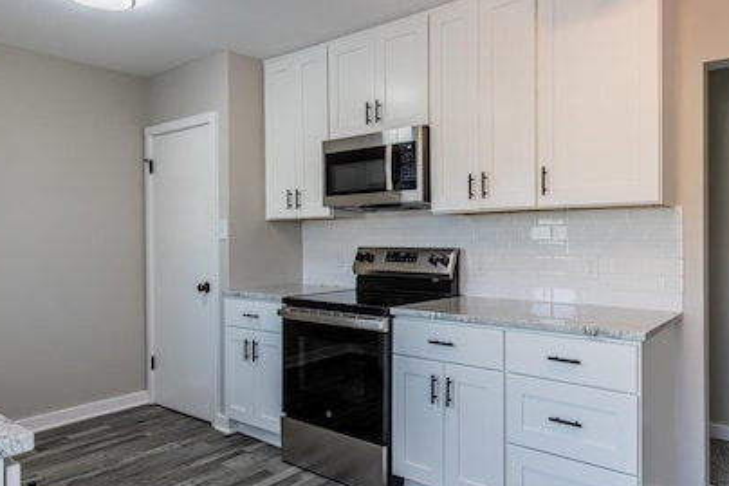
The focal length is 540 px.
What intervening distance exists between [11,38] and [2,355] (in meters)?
1.93

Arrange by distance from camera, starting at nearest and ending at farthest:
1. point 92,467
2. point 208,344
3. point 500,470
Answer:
point 500,470 → point 92,467 → point 208,344

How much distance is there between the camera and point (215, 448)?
3383 millimetres

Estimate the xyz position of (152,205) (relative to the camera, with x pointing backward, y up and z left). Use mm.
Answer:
(-4270, 283, 1537)

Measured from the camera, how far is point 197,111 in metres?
3.90

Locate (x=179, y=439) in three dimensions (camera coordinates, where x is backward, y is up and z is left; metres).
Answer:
(-3.55, -1.22, 1.12)

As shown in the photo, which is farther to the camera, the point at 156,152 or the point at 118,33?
the point at 156,152

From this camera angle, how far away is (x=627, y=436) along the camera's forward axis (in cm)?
186

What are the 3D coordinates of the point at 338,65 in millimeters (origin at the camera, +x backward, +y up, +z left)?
(-3301, 1067, 138)

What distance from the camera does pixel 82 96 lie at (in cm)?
403

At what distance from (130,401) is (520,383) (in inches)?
125

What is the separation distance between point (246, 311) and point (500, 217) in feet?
5.50

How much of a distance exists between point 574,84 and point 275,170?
213 cm

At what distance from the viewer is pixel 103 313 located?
4.13 metres

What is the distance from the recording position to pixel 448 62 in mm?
2726

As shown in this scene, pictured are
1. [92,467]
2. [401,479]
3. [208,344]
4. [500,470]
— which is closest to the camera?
[500,470]

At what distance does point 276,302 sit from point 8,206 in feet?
6.11

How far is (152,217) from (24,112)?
1.00m

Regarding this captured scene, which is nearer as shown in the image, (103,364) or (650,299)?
(650,299)

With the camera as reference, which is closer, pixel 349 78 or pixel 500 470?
pixel 500 470

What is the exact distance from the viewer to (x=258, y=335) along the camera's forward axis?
3413 millimetres

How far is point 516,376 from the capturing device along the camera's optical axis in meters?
2.17

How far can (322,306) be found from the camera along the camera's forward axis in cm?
286
